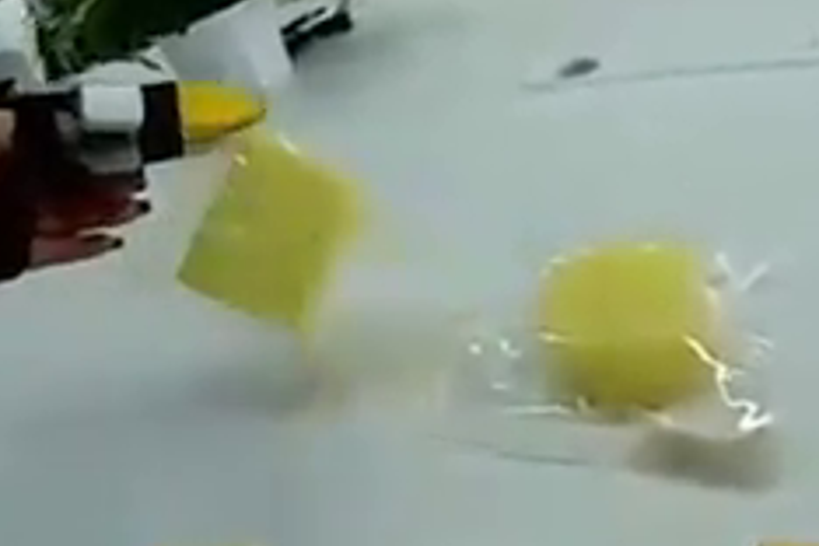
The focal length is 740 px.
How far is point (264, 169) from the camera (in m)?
0.36
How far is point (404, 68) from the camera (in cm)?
80.5
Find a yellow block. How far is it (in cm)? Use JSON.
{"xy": [281, 222], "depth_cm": 35.8}
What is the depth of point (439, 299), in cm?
42.7
